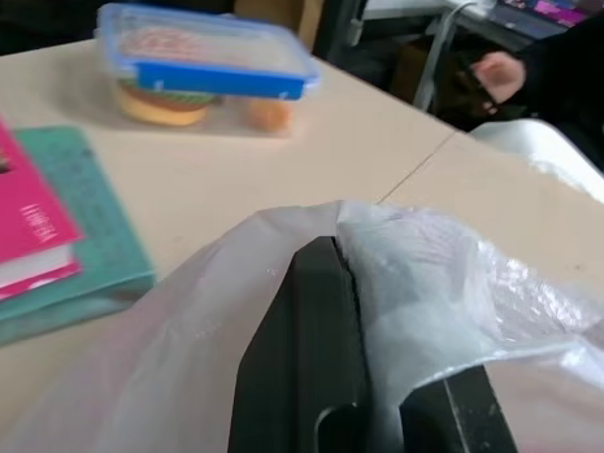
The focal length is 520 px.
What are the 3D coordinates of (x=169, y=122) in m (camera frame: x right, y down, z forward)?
(-0.122, -0.095, 0.464)

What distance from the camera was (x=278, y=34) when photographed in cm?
52.7

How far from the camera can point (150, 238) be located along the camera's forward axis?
35.6 centimetres

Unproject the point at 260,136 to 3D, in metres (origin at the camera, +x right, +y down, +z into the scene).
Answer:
(-0.041, -0.087, 0.499)

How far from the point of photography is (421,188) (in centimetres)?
51.0

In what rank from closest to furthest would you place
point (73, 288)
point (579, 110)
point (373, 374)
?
point (373, 374)
point (73, 288)
point (579, 110)

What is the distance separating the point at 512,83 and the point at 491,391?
95.5cm

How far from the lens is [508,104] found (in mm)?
967

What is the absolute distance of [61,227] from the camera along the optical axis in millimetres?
269

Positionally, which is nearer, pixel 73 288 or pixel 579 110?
pixel 73 288

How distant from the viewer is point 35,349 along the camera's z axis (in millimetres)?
269

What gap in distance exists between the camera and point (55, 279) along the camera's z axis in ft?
0.91

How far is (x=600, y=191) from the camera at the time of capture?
788mm

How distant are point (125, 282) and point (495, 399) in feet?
0.87

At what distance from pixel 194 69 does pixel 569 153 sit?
588 millimetres

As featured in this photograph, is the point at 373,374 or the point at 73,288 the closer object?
the point at 373,374
